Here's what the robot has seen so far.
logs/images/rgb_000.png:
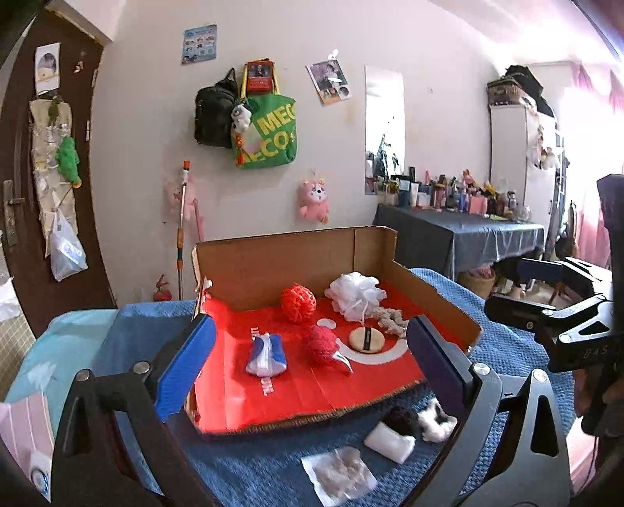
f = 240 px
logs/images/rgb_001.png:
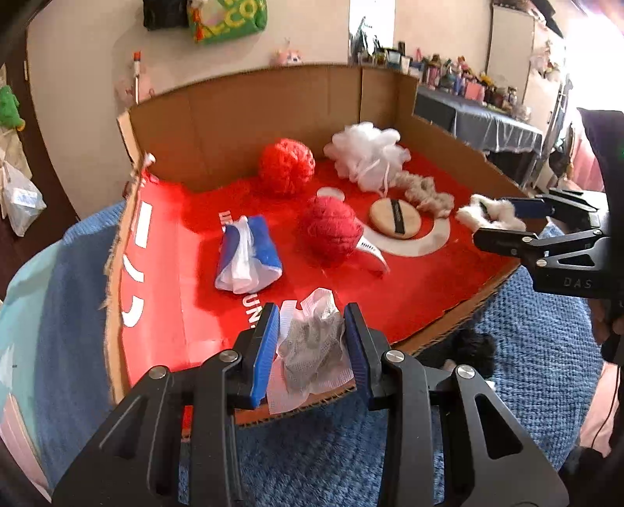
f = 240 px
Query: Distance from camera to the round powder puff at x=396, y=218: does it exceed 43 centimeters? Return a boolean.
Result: false
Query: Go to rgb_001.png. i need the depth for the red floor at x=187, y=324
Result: approximately 14.6 centimeters
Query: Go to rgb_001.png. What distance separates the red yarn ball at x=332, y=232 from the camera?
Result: approximately 17.9 centimeters
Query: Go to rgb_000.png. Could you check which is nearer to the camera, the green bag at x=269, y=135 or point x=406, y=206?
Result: the green bag at x=269, y=135
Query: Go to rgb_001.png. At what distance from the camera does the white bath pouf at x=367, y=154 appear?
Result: approximately 24.6 centimeters
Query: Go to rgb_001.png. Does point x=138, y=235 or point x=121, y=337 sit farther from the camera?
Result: point x=138, y=235
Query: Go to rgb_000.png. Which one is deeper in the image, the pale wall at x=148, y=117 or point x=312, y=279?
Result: the pale wall at x=148, y=117
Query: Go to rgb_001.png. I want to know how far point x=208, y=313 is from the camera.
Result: approximately 16.1 centimeters
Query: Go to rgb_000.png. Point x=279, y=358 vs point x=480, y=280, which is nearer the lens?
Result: point x=279, y=358
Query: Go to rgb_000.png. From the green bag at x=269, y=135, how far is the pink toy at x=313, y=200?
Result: approximately 41.7 centimeters
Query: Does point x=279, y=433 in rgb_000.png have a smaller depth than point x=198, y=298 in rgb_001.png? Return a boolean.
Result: false
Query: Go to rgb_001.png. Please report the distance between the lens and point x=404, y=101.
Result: approximately 27.7 centimeters
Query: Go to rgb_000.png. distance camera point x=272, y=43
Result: approximately 99.5 centimeters
